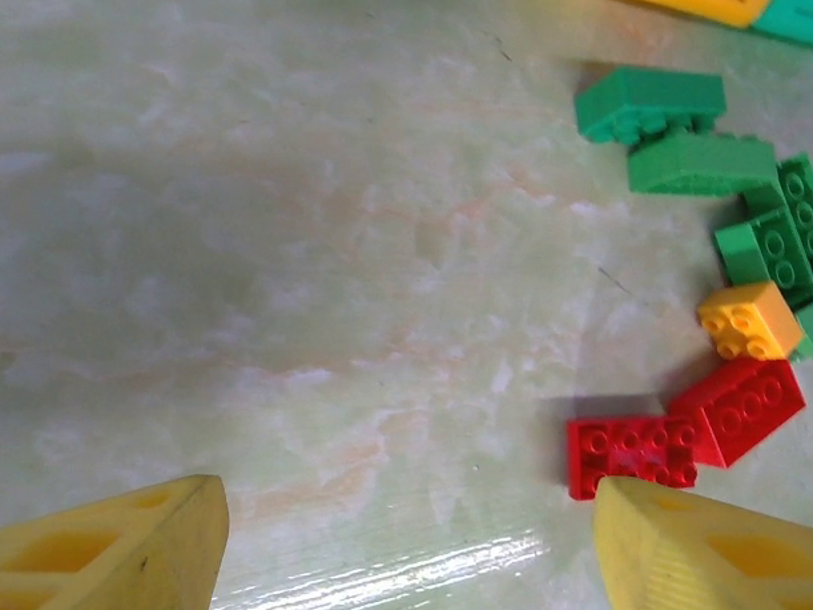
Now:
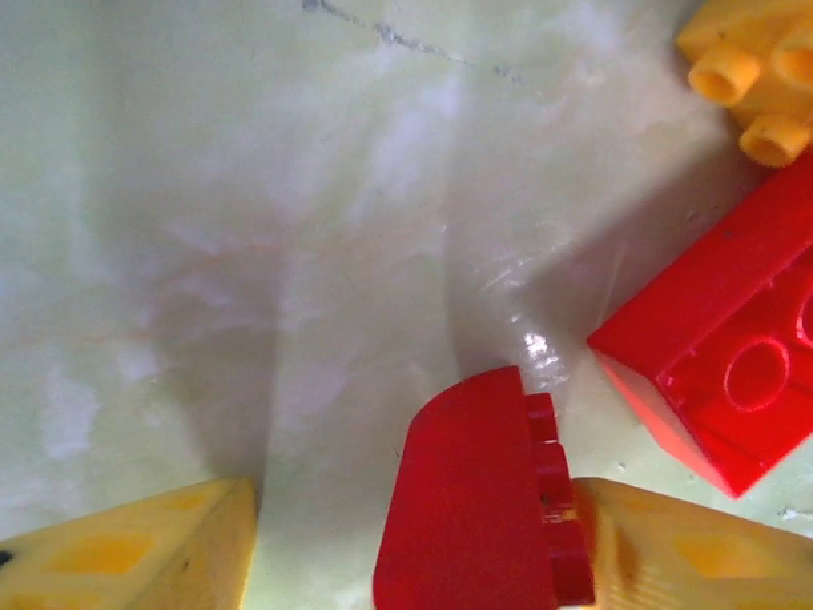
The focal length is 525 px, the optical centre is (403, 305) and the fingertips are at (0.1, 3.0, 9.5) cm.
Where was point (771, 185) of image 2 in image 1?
[728, 364]
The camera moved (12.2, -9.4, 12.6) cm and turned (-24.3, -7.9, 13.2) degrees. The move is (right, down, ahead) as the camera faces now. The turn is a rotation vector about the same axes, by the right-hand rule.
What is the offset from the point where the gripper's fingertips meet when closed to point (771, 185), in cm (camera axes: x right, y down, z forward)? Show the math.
Match in image 1: (728, 364)
Lens distortion: small
Without the rotation = (728, 364) rotated by (24.3, 7.9, -13.2) degrees = (849, 27)
Parallax in y = 27 - 185 = -158 px
Pixels from centre = 27 - 305 = -278 px
Depth = (focal length * move down - pixels from centre * move ahead) / parallax = (525 * (-9.4) - (-278) * 12.6) / (-158) = (-4935 - (-3502.8)) / (-158) = -1432.2 / (-158) = 9.1 cm
Right of the camera = (x - centre x) * depth / focal length = (771 - 403) * 9.1 / 525 = 6.4 cm
Down from the camera = (y - centre y) * depth / focal length = (185 - 305) * 9.1 / 525 = -2.1 cm
From the fingertips = (right, down, depth) - fingertips = (6.4, -2.1, 9.1) - (0.1, 3.0, 9.5) = (6.3, -5.1, -0.4) cm
Is that point where the fingertips would close? no
